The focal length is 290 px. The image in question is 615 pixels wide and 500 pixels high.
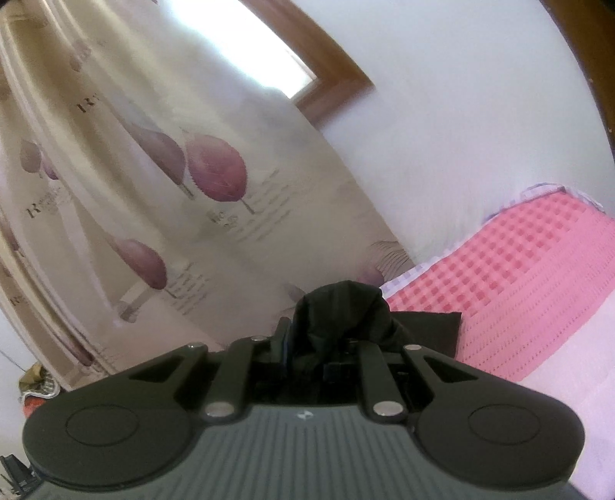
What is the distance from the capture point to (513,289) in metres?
0.32

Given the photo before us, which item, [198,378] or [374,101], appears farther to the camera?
[374,101]

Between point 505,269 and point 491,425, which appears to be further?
point 505,269

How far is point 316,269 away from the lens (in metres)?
0.55

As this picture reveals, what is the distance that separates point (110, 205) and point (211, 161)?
0.26 meters

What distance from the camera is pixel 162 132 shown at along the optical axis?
0.43 metres

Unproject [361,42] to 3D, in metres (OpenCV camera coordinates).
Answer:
(0.093, -0.376, 0.383)

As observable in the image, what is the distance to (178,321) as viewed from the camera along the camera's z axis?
69.5 cm

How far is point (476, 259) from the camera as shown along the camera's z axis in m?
0.42

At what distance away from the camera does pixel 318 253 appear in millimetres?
534

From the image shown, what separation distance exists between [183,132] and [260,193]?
0.591ft

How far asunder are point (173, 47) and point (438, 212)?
0.59 m

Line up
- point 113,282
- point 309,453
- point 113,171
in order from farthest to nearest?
point 113,282 > point 113,171 > point 309,453

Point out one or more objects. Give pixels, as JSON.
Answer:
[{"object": "black garment", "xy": [338, 312]}]

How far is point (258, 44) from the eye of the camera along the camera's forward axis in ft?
1.31

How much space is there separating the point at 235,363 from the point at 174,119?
49.2 centimetres

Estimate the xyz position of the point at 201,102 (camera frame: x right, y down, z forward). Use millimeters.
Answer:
(-184, -273, 418)

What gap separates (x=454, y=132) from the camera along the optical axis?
1.411 ft
